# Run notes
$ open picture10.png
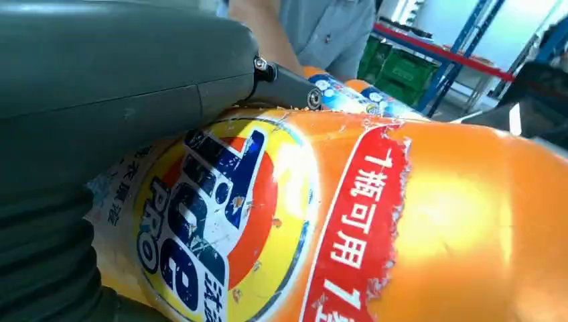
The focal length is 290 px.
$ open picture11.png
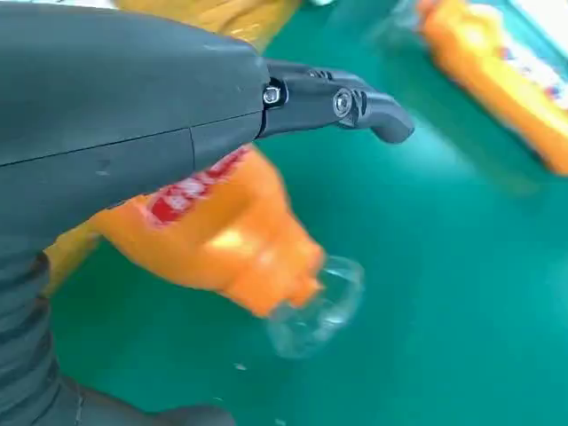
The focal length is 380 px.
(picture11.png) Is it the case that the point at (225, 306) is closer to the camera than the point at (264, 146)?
yes

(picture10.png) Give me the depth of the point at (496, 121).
0.687 meters

